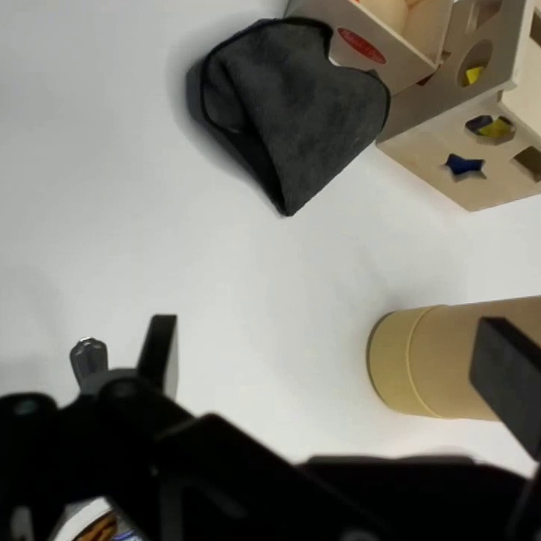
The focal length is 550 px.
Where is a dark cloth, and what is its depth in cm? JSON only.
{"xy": [296, 110], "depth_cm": 42.0}
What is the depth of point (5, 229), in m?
0.350
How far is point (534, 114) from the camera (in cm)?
42.4
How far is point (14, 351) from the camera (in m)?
0.341
